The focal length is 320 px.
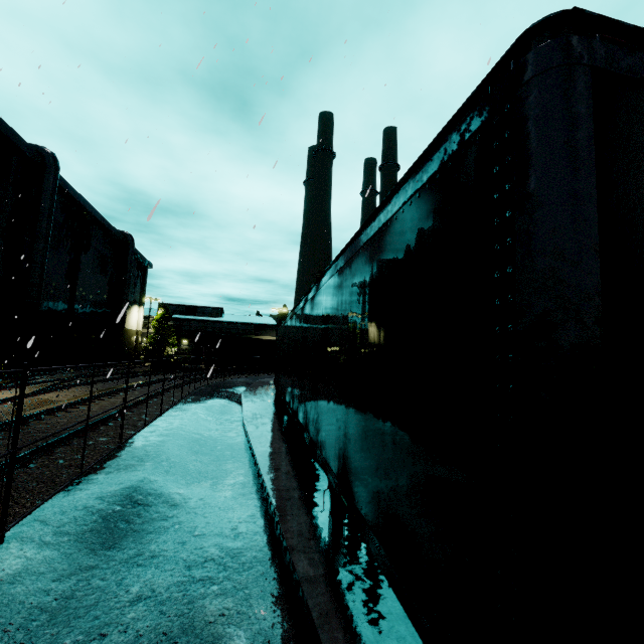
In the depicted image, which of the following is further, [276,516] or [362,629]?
[276,516]

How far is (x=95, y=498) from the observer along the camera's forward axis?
214 inches

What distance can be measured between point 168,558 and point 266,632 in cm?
187

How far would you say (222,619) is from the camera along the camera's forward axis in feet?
11.3

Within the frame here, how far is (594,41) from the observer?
1.23 metres

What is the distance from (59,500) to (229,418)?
879cm

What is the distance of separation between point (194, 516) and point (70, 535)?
5.63ft

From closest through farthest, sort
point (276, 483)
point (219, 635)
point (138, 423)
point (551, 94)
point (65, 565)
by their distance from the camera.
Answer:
1. point (551, 94)
2. point (219, 635)
3. point (65, 565)
4. point (276, 483)
5. point (138, 423)

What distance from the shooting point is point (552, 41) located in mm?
1235

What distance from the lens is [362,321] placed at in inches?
123

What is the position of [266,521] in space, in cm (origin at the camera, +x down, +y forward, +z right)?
(341, 550, -95)

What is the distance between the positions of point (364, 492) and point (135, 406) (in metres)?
12.5

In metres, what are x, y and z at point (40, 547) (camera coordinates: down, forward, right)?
(2.94, 4.18, -3.65)

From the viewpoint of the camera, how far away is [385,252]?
8.73 feet

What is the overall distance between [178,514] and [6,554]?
2.22m

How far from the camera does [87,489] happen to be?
5703 millimetres

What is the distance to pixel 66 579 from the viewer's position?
3.88 metres

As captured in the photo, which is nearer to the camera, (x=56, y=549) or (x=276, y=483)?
(x=56, y=549)

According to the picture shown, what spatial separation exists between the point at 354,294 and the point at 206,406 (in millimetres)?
13420

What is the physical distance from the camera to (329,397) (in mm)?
4254

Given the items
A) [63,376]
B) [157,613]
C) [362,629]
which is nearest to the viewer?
[362,629]

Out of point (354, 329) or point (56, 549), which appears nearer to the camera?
point (354, 329)

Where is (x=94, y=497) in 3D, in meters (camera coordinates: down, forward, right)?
(2.98, 5.46, -3.86)
